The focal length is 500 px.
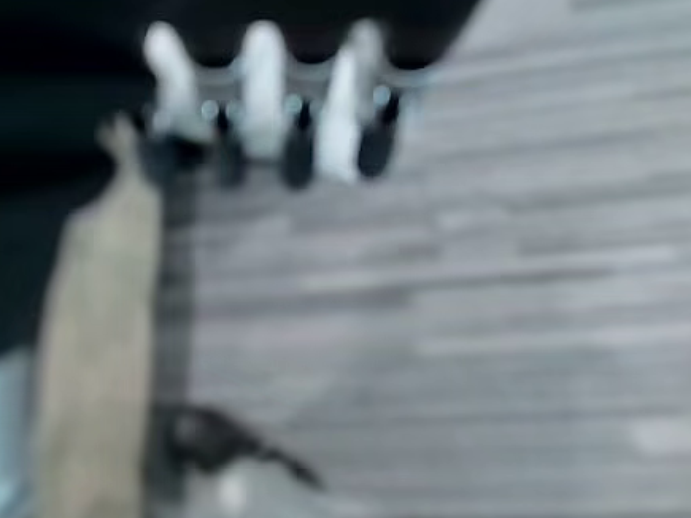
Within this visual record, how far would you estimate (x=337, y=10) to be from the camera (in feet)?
0.486

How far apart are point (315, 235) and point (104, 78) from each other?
22.47 inches

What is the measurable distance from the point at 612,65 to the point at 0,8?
0.819 m

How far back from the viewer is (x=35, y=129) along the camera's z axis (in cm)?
9.6

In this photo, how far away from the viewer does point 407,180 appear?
2.264 ft

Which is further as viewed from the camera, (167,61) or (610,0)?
(610,0)

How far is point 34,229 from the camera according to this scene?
106mm

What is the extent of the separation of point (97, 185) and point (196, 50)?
0.042m

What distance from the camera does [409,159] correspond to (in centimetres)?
70.8

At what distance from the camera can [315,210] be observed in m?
0.684

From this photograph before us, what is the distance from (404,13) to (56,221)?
115 mm

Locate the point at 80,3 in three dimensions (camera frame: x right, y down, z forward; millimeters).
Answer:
(-48, -47, 87)

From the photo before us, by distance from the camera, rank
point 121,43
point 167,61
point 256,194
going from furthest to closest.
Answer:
point 256,194
point 167,61
point 121,43

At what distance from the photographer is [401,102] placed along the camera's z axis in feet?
0.686

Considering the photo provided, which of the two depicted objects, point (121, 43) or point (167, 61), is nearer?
point (121, 43)

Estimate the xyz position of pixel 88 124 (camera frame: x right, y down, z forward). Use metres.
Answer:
(-0.057, -0.030, 0.104)

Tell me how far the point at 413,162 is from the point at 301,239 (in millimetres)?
185

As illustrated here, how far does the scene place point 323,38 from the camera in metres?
0.162

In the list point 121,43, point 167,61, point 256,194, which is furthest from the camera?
point 256,194

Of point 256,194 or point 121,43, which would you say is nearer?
point 121,43

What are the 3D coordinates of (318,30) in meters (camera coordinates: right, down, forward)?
(-0.009, -0.070, 0.156)

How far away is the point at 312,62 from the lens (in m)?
0.184
